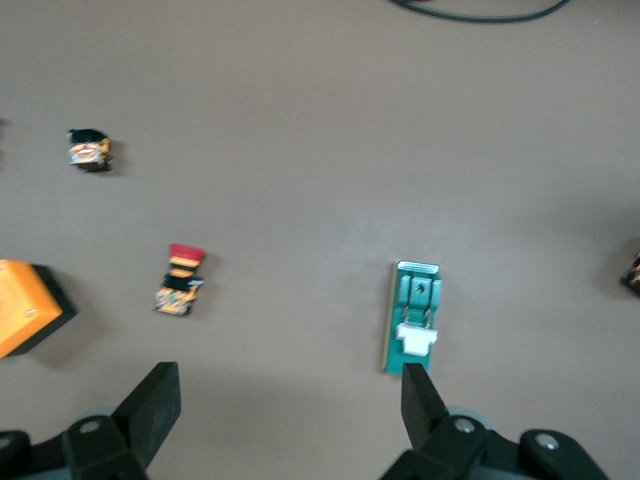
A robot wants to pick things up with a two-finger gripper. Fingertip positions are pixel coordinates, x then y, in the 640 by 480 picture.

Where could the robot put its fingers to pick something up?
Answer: [[77, 127], [111, 181]]

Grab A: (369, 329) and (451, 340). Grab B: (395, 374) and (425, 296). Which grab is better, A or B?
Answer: A

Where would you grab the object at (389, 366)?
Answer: [[381, 313], [443, 322]]

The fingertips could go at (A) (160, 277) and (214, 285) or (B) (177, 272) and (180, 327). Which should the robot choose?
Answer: A

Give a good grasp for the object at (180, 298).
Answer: [[162, 274], [212, 288]]

